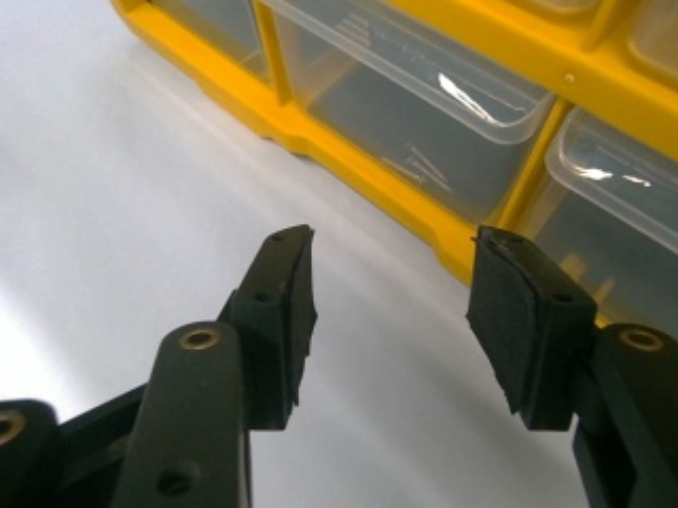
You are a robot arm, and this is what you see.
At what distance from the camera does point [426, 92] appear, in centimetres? Around 12.7 cm.
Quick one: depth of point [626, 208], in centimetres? Around 10.5 cm.
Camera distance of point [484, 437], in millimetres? Around 173 mm.
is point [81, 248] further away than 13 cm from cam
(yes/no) Yes.
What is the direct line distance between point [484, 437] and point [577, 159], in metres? Around 0.113 m.
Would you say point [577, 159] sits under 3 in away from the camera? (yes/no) No.
